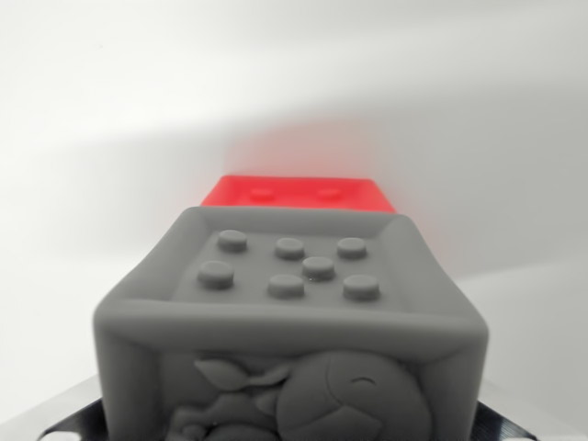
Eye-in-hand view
From where the picture was taken, the point at (563, 157) is about 16.4 centimeters away.
For the point at (25, 391) versus the point at (202, 388), closer to the camera is the point at (202, 388).
Comparing the point at (106, 361) and the point at (103, 239), the smaller distance from the camera belongs to the point at (106, 361).
